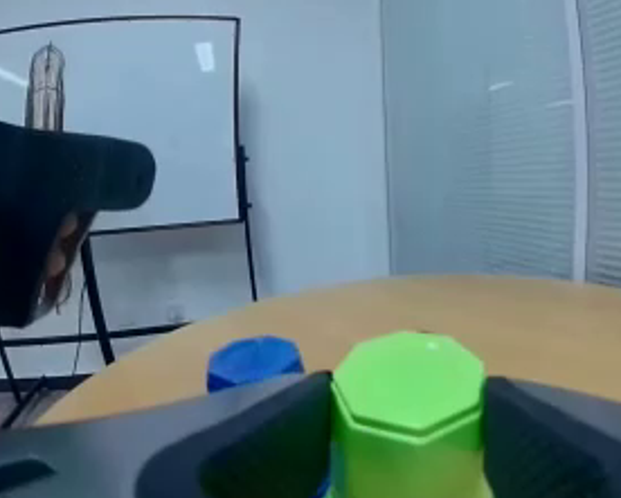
Can you tell me which is farther away, pixel [226, 55] or pixel [331, 122]?
Answer:
Pixel [331, 122].
At which pixel can you see the upturned bright green cup, and how far away, in centimeters?
Answer:
[412, 483], 8.6 centimetres
